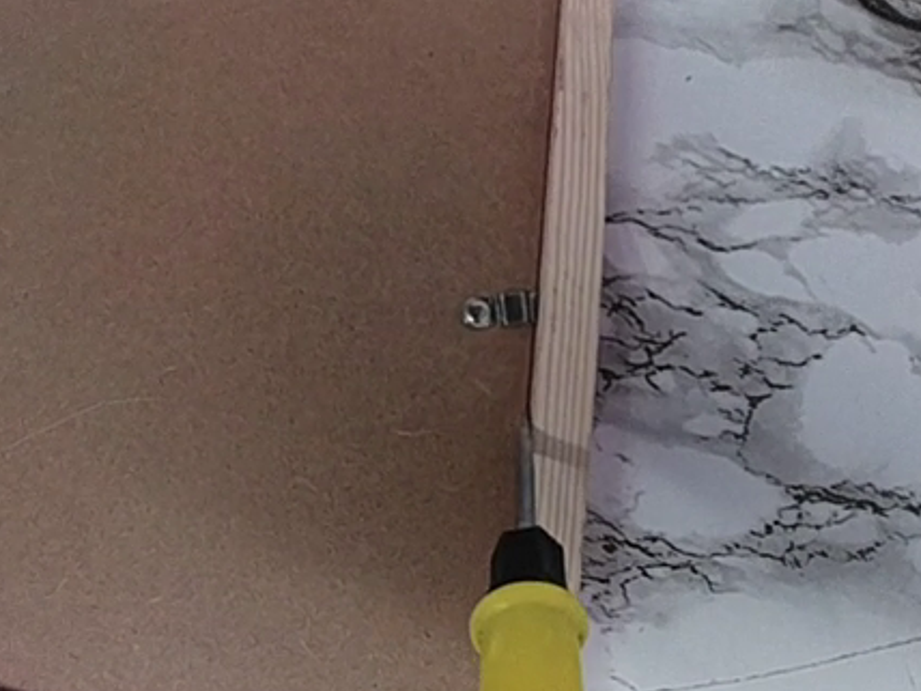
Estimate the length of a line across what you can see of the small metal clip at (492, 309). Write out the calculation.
Actual span ≈ 1.8 cm
Endpoints: (462, 311), (536, 307)
Apparent span = √((536 − 462)² + (311 − 307)²) = 74 px
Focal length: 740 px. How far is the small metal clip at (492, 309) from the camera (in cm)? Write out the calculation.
Depth = focal length × actual span ÷ apparent span = 740 × 1.8 ÷ 74 = 18.0 cm
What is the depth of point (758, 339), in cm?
19.9
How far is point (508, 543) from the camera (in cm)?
12.7
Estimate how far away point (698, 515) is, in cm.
19.2
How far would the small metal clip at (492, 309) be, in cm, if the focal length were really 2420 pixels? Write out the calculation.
Depth = focal length × actual span ÷ apparent span = 2420 × 1.8 ÷ 74 = 58.9 cm
